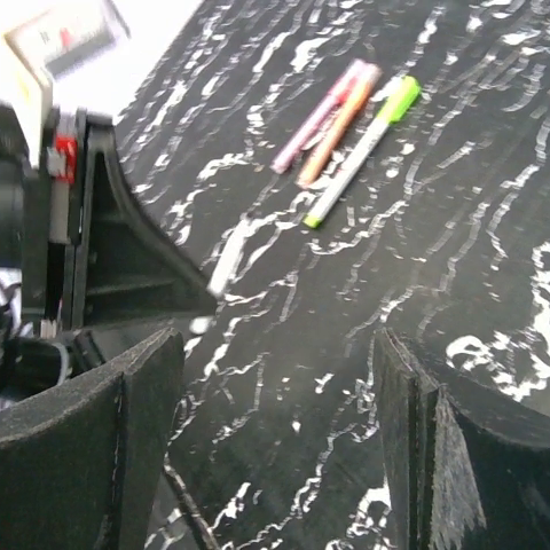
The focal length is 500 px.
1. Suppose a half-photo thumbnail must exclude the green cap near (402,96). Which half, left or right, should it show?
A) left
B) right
A
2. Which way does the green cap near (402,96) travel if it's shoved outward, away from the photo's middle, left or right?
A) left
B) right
B
